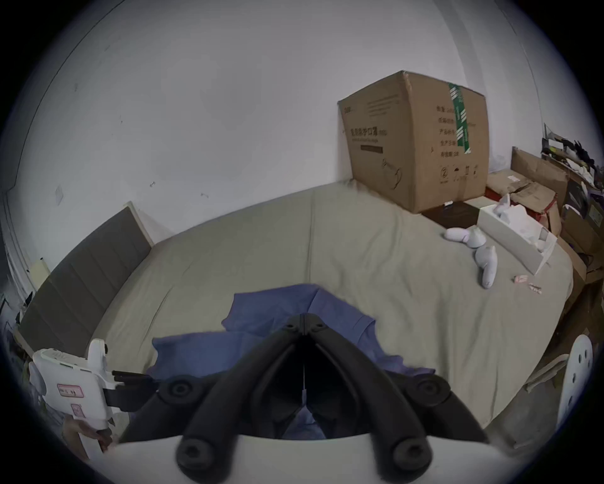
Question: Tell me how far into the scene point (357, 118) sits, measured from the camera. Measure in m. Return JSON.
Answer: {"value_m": 0.701}

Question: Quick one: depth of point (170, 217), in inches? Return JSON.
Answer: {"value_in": 39.0}

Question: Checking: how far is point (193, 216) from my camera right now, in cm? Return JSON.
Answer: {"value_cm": 102.6}

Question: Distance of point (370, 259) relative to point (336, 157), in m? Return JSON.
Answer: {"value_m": 0.790}

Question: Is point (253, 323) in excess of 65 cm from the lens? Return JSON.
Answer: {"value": false}

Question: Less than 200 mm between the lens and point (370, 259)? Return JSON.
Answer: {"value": false}

